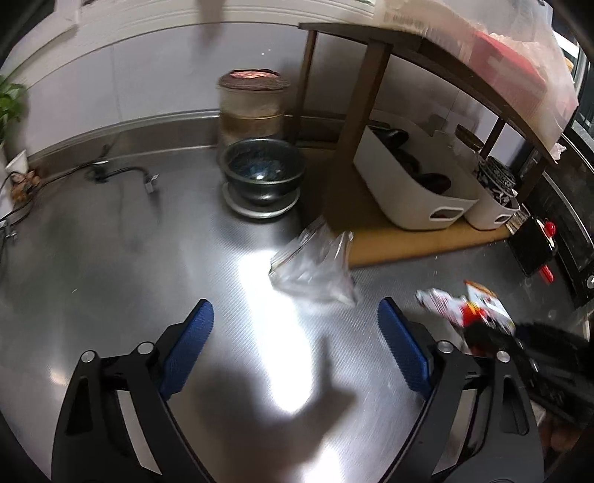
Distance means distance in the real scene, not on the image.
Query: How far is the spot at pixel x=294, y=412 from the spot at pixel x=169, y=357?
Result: Estimated: 4.4 in.
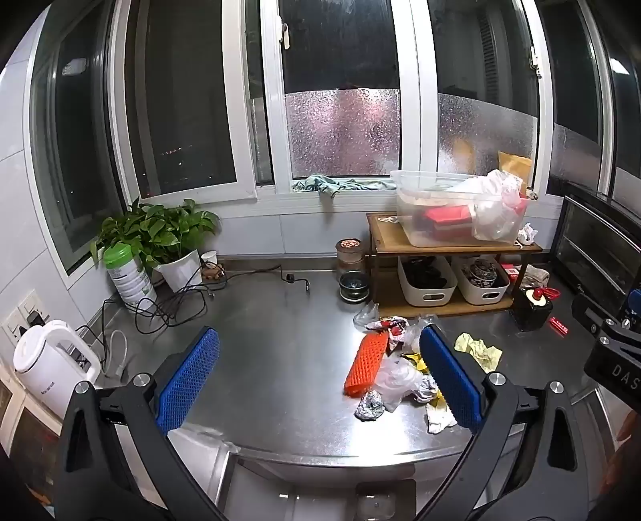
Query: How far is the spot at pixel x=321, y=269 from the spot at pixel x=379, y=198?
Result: Estimated: 11.2 in.
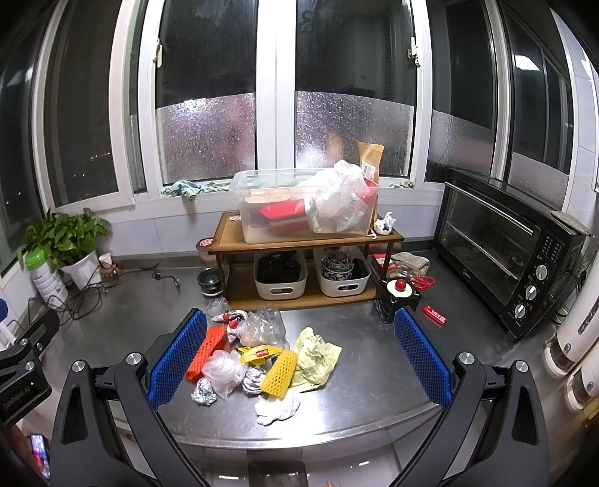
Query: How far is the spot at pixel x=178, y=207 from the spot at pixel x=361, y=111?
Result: Estimated: 25.8 in.
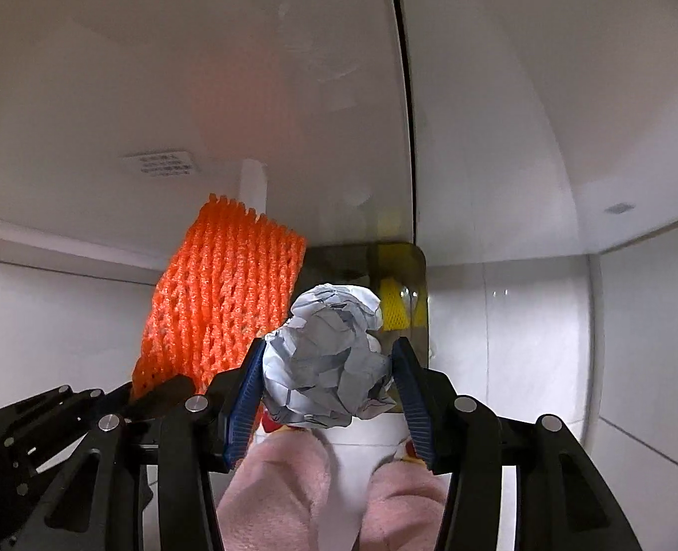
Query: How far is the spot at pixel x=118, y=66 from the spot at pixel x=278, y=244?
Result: Estimated: 5.1 in.
